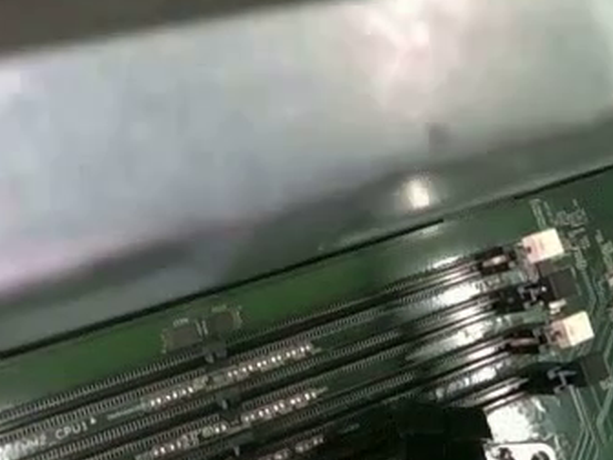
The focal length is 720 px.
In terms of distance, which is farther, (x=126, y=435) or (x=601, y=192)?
(x=601, y=192)

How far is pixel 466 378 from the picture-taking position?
0.18 metres

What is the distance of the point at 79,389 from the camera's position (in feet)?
0.54

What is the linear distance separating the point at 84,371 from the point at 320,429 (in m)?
0.05

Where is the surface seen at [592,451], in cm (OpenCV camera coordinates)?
(7.2, 5.6, 18.0)

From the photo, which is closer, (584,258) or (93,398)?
(93,398)

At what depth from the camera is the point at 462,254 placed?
0.18 metres

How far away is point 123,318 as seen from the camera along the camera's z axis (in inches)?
6.61

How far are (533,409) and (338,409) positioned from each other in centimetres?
5.0

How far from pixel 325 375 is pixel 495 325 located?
0.04 m

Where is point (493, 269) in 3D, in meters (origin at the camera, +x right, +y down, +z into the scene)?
(0.047, 0.010, 0.179)

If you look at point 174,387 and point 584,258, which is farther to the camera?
point 584,258

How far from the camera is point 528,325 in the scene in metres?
0.17

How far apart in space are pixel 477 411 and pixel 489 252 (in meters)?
0.04

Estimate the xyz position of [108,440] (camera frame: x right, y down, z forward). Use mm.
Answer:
(-41, 44, 163)

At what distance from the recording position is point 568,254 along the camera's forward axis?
187 millimetres

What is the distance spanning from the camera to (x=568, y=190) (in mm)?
190

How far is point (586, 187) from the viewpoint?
191mm

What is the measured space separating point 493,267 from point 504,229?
0.46 inches

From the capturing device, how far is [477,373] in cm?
17.6
